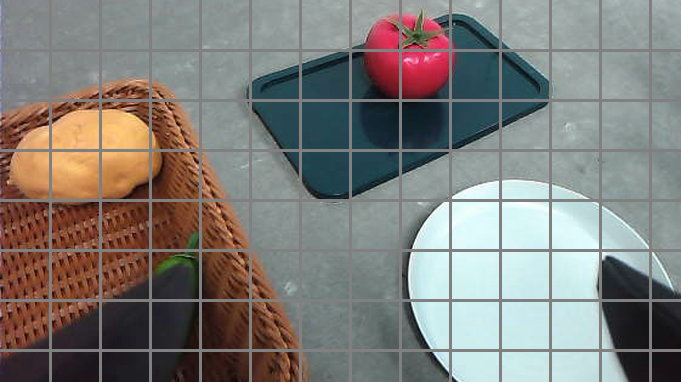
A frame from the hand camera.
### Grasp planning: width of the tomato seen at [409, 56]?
8.1 centimetres

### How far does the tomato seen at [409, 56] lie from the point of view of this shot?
48.0 centimetres

